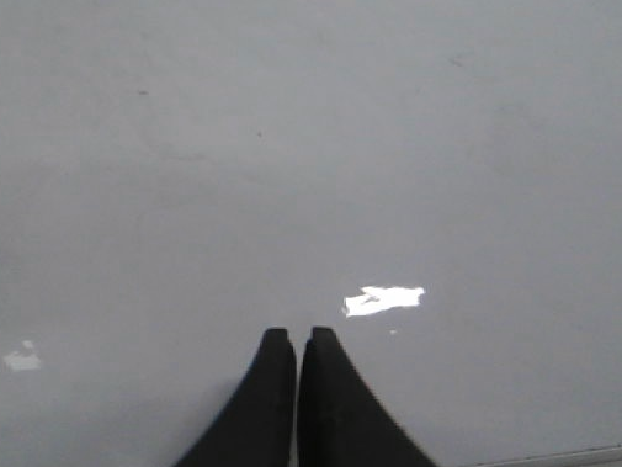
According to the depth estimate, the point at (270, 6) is 0.149 m from the camera.
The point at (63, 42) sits 0.148 m from the camera.
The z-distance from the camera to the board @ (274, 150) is 0.148 m.
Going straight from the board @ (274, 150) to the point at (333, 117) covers 0.017 m.
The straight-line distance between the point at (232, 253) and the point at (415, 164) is 0.050 m.
